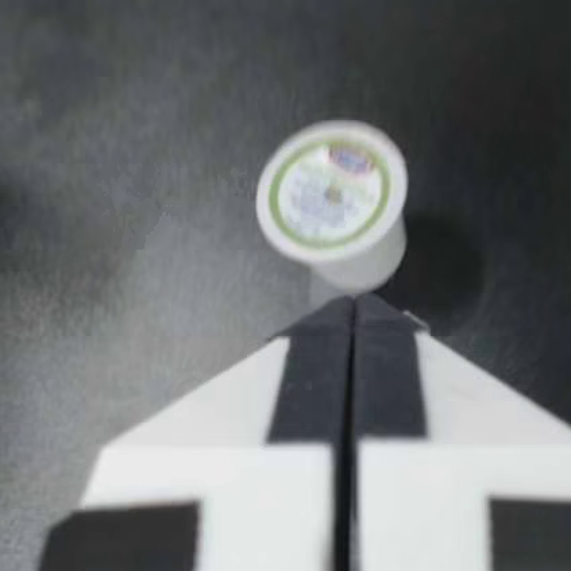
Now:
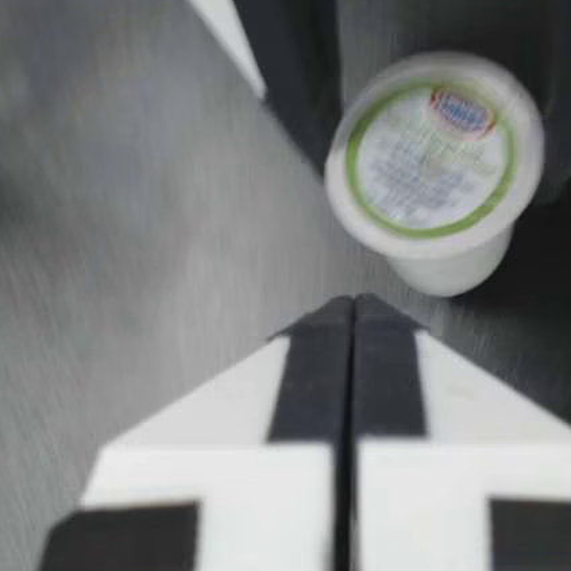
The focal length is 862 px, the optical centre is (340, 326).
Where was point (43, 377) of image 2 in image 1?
[33, 309]
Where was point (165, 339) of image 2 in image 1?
[138, 277]
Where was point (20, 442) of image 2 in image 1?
[8, 362]
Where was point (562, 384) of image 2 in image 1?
[459, 304]
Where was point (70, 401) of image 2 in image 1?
[54, 328]
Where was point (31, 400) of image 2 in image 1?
[21, 328]
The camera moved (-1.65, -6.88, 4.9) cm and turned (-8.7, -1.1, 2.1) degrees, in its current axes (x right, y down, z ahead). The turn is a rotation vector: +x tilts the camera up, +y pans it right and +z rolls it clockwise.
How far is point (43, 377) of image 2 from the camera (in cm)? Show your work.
In image 1: (33, 309)
Lens distortion: small
With the camera's turn undone = (33, 309) rotated by (8.7, 1.1, -2.1) degrees = (45, 188)
Parallax in y = 188 - 377 = -189 px
Pixels from centre = 188 - 326 = -138 px
Depth = (focal length * move down - pixels from centre * move ahead) / parallax = (862 * (-6.88) - (-138) * 4.9) / (-189) = (-5930.56 - (-676.2)) / (-189) = -5254.36 / (-189) = 27.8 cm
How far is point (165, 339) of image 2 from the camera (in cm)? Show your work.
In image 1: (138, 277)
Lens distortion: small
With the camera's turn undone = (138, 277) rotated by (8.7, 1.1, -2.1) degrees = (147, 151)
Parallax in y = 151 - 339 = -188 px
Pixels from centre = 151 - 326 = -175 px
Depth = (focal length * move down - pixels from centre * move ahead) / parallax = (862 * (-6.88) - (-175) * 4.9) / (-188) = (-5930.56 - (-857.5)) / (-188) = -5073.06 / (-188) = 27.0 cm
